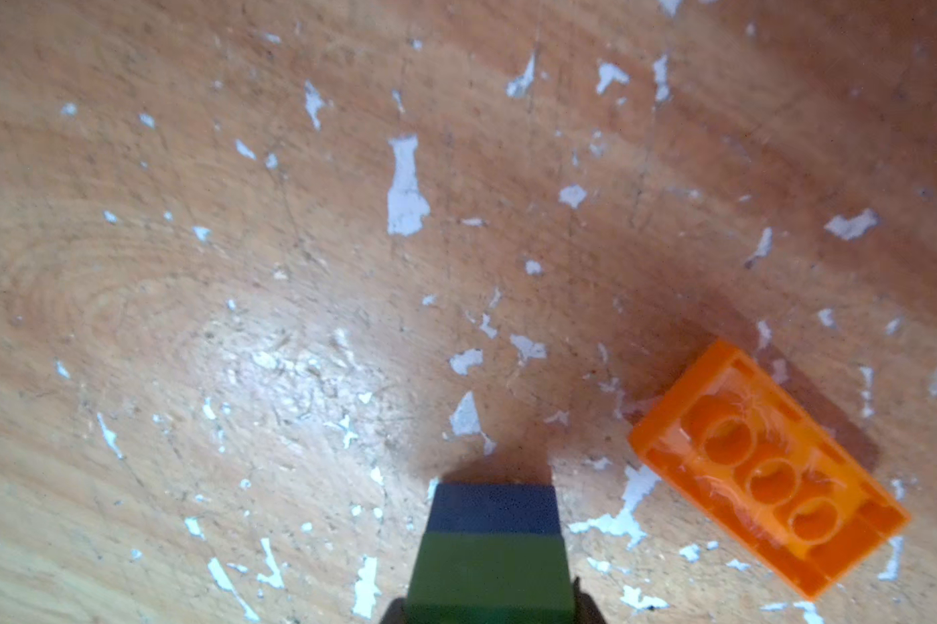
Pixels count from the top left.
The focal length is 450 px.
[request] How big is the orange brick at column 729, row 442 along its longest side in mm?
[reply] 65 mm
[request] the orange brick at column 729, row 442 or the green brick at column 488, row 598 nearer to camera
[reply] the green brick
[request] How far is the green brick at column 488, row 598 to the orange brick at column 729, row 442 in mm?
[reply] 67 mm
